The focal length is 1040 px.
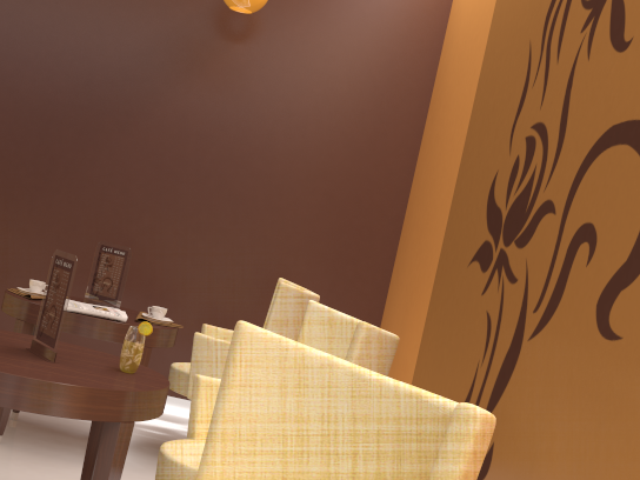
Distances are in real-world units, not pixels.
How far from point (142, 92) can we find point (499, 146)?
2.90m

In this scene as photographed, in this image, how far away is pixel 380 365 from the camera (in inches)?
127

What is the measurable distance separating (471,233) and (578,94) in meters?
1.28

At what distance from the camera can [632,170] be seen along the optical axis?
2801 mm

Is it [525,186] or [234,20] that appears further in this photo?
[234,20]

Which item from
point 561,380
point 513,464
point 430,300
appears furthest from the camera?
point 430,300

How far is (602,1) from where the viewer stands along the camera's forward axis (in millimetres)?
3412

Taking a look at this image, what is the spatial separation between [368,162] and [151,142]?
4.62 ft

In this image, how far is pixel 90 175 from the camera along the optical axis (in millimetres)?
6557

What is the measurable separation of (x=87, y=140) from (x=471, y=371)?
3409 mm

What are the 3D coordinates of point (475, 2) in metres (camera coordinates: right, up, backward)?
(0.88, 1.34, -5.89)

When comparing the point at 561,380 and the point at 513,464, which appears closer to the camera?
the point at 561,380

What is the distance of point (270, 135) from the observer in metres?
6.71

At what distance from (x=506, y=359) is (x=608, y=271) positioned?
0.88m

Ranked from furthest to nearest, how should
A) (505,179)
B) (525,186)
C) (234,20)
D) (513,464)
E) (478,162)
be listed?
(234,20), (478,162), (505,179), (525,186), (513,464)

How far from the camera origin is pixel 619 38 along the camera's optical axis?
3158mm

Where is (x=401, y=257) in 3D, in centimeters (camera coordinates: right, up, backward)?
(51, -10, -653)

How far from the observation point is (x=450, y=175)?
5483 mm

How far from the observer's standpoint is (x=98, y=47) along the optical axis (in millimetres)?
6544

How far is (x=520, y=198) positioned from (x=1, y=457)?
2.52 m

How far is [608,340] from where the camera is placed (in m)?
2.70

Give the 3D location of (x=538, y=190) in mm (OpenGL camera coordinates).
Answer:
(763, 176, -3691)

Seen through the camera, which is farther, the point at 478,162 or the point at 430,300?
the point at 430,300
